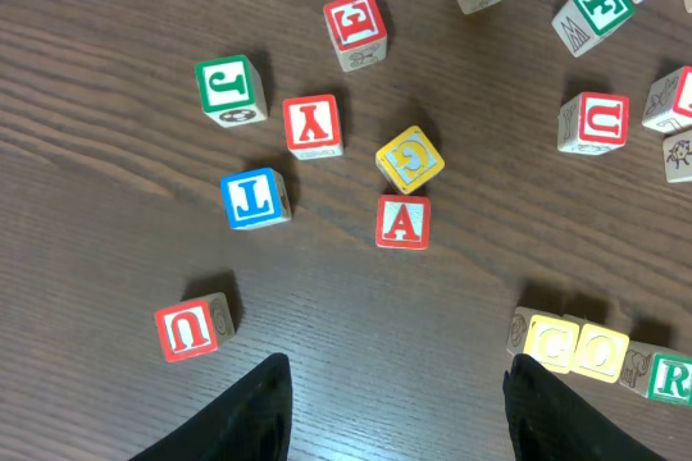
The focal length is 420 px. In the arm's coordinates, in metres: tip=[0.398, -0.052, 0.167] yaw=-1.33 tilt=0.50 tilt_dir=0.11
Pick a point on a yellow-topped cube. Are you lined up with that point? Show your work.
Yellow-topped cube: pixel (409, 159)
Spot straight below the gripper: (374, 294)
Error right in the picture: about 0.018 m
Error up in the picture: about 0.082 m
Picture right, in the arm's axes = (cos(yaw), sin(yaw)) = (cos(-1.33), sin(-1.33)) = (0.238, -0.971)
Picture up, in the arm's axes = (-sin(yaw), cos(yaw)) = (0.971, 0.238)
Move = error right * picture right + error up * picture up = 0.018 * (0.238, -0.971) + 0.082 * (0.971, 0.238) = (0.084, 0.002) m
Goal = tip + move = (0.398, -0.052) + (0.084, 0.002) = (0.482, -0.050) m
Length of the move = sqrt(0.084^2 + 0.002^2) = 0.084 m
Lined up (within 0.02 m)? 0.084 >= 0.02, so no
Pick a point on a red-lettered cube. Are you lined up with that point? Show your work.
Red-lettered cube: pixel (312, 114)
Spot straight below the gripper: (374, 294)
Error right in the picture: about -0.038 m
Error up in the picture: about 0.106 m
Picture right, in the arm's axes = (cos(yaw), sin(yaw)) = (cos(-1.33), sin(-1.33)) = (0.238, -0.971)
Picture up, in the arm's axes = (-sin(yaw), cos(yaw)) = (0.971, 0.238)
Move = error right * picture right + error up * picture up = -0.038 * (0.238, -0.971) + 0.106 * (0.971, 0.238) = (0.094, 0.062) m
Goal = tip + move = (0.398, -0.052) + (0.094, 0.062) = (0.492, 0.010) m
Length of the move = sqrt(0.094^2 + 0.062^2) = 0.113 m
Lined up (within 0.02 m)? 0.113 >= 0.02, so no
